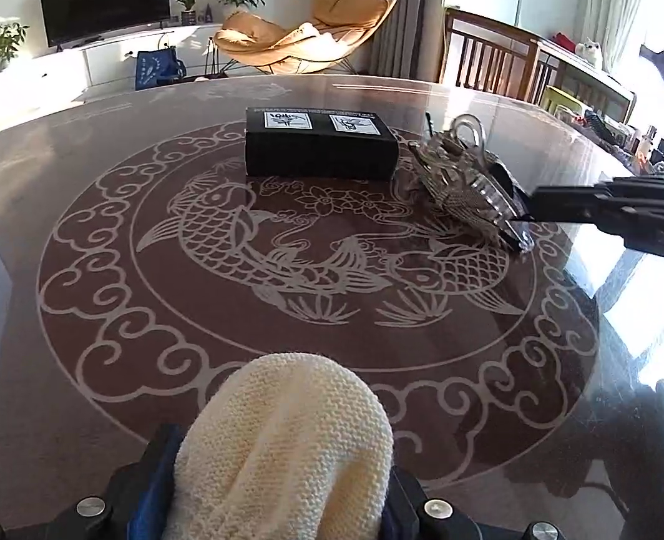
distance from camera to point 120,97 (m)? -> 0.40 meters.
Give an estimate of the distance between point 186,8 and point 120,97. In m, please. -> 2.50 meters.
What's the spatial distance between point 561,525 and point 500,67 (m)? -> 2.39 meters.
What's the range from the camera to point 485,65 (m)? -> 1.97 meters.
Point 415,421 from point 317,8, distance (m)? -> 2.48 meters.
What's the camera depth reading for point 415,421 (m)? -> 0.13 meters.
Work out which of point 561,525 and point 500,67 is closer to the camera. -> Point 561,525.
